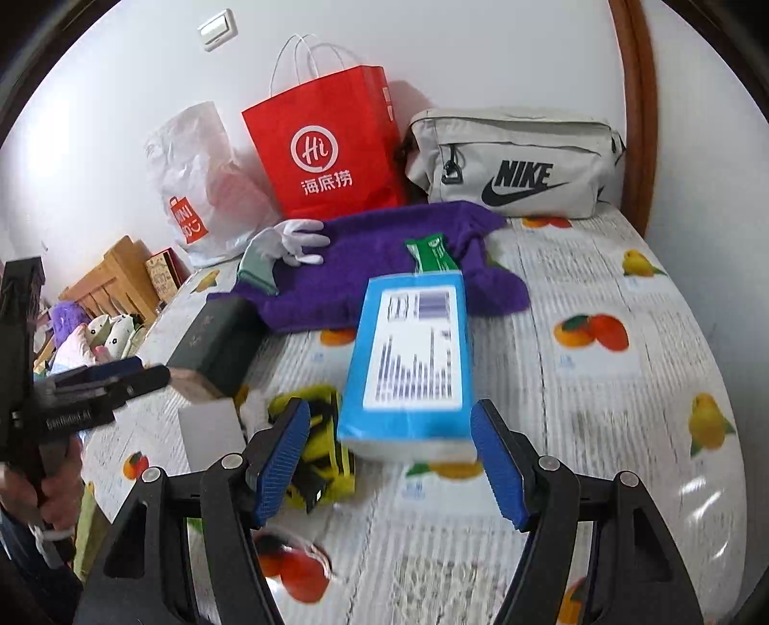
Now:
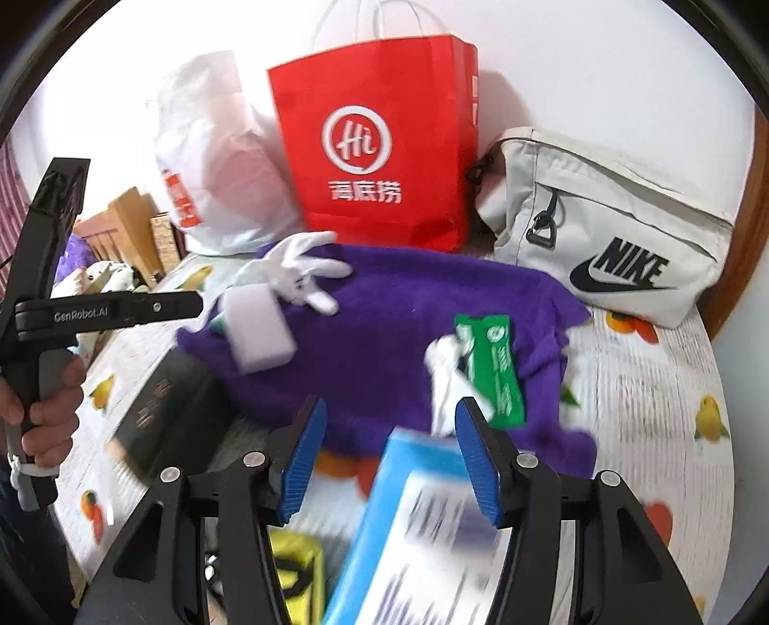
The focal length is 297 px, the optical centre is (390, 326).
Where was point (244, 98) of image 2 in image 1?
[227, 136]
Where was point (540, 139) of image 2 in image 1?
[433, 115]
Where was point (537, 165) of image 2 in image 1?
[436, 133]
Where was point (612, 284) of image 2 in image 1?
[514, 194]
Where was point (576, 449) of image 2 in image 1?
[501, 278]
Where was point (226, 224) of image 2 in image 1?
[227, 231]
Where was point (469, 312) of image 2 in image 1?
[414, 237]
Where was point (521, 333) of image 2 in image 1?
[452, 239]
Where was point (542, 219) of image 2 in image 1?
[450, 167]
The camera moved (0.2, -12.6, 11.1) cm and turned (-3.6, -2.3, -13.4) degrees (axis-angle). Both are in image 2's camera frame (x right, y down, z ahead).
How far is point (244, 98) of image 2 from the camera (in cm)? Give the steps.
Same point in image 1: (227, 136)
Lens distortion: too large to triangulate
Depth by eye: about 27.7 cm
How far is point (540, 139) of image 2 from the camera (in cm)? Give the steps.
Same point in image 1: (433, 115)
Lens distortion: too large to triangulate
Depth by eye: about 22.4 cm
